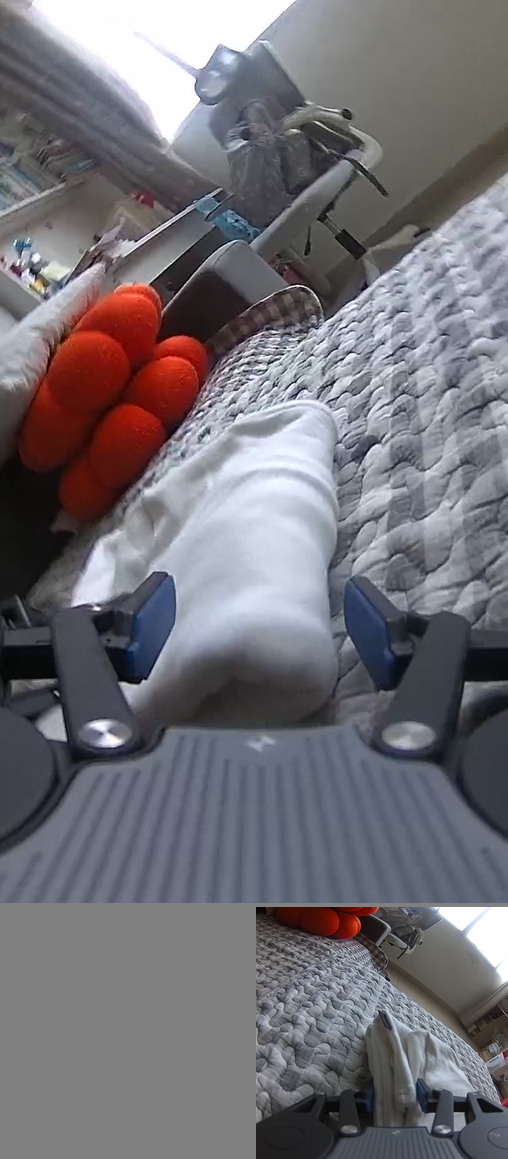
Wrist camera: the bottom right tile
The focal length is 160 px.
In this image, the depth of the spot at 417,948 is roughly 1940 millimeters.
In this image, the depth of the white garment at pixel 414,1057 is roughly 147 millimeters.
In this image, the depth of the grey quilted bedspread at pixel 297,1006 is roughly 164 millimeters.
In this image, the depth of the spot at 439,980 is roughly 2137 millimeters.
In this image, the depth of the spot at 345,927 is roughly 439 millimeters.
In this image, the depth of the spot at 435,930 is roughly 1749 millimeters.
